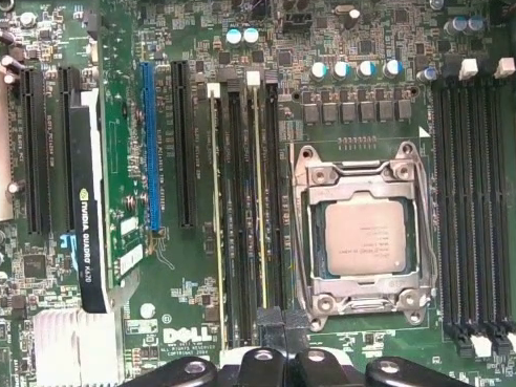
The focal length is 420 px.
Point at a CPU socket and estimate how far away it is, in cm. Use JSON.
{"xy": [367, 239], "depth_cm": 22.5}
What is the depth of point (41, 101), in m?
0.226
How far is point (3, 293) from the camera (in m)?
0.228
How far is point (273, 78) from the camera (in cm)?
21.3
